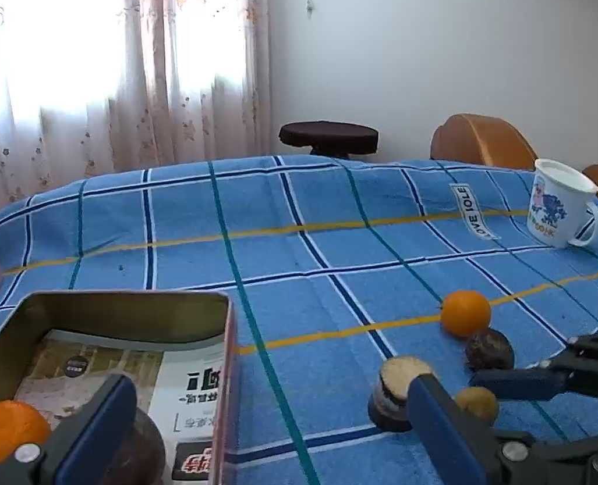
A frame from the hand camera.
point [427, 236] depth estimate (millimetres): 381
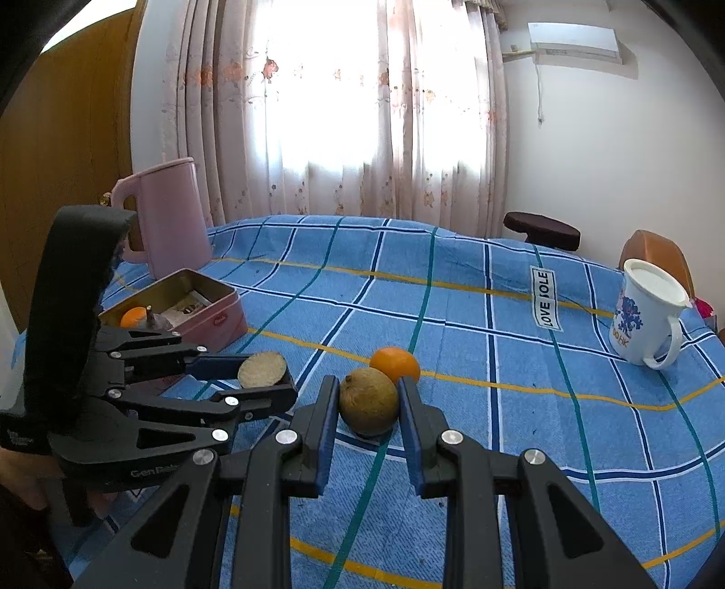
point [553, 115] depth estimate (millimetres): 1462
